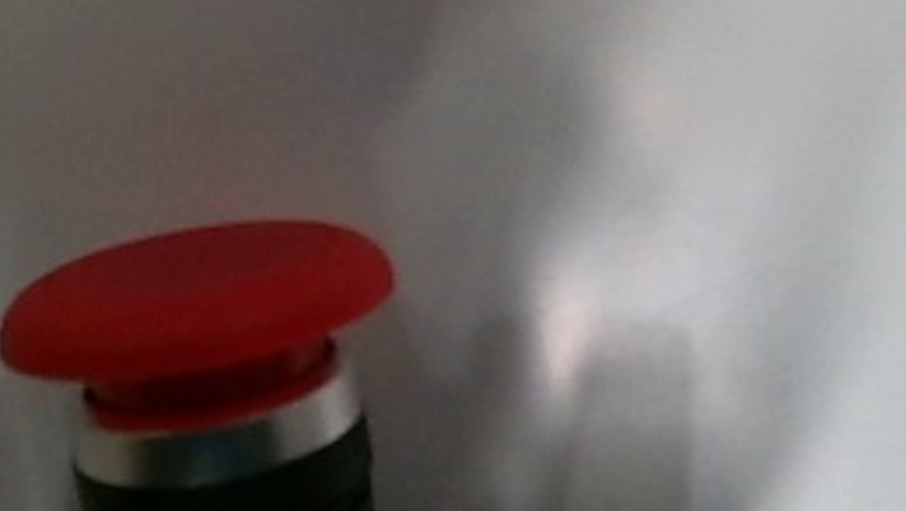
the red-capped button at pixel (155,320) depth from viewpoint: 12.9 centimeters.
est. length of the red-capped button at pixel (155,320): 3.9 centimeters.
